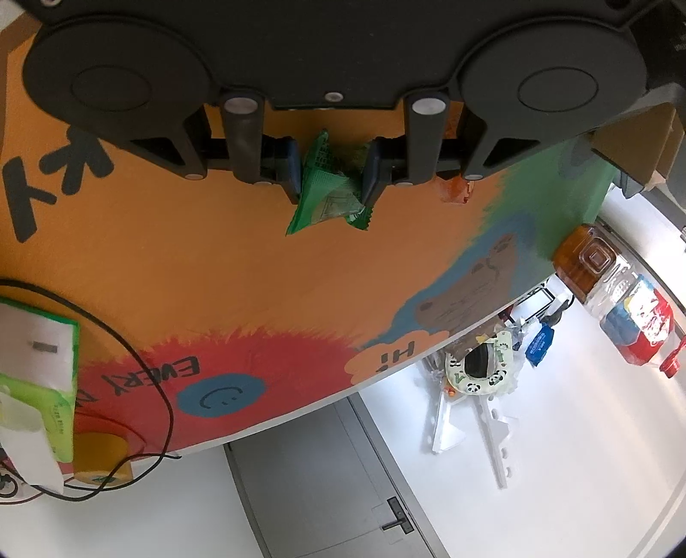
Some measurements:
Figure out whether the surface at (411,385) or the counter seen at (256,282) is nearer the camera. The counter seen at (256,282) is closer to the camera.
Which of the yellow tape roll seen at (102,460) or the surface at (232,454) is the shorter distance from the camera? The yellow tape roll seen at (102,460), by the look of it.
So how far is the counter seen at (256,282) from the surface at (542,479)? Just about 78.2 inches.
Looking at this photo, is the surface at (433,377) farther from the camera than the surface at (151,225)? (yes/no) Yes.
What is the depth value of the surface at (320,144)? Somewhere near 5.1 inches.
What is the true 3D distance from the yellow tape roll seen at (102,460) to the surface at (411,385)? Roughly 69.7 inches in a straight line.
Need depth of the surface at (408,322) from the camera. The camera is 13.8 inches from the surface at (408,322).
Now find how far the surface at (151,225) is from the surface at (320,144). Around 4.0 inches.
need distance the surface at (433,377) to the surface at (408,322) About 59.3 inches, straight-line.
